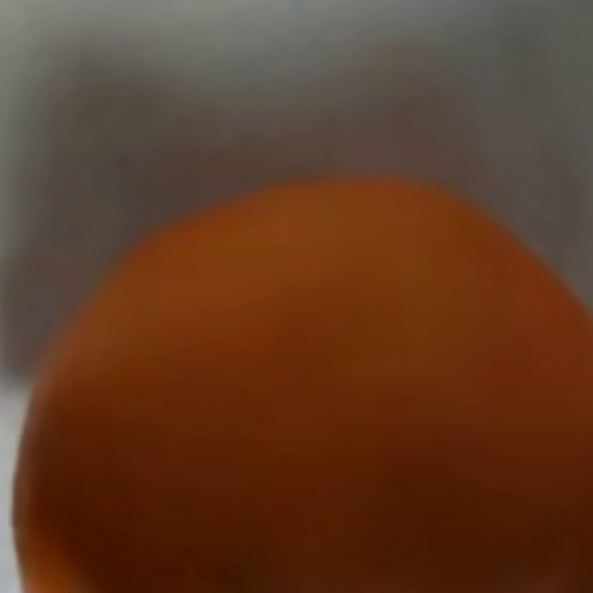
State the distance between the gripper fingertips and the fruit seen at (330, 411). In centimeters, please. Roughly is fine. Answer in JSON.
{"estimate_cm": 3}

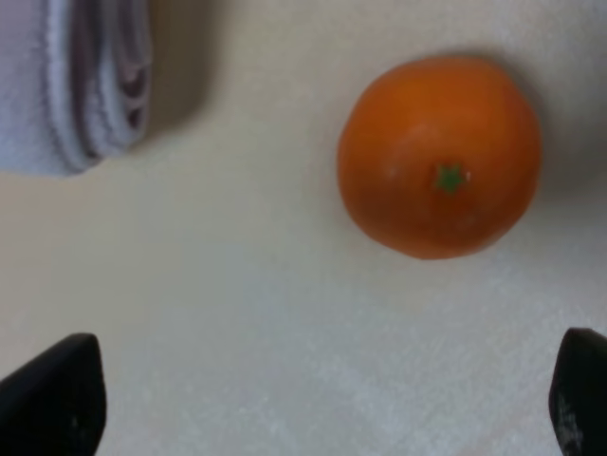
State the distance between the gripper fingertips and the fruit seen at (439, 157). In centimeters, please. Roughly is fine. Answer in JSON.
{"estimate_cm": 10}

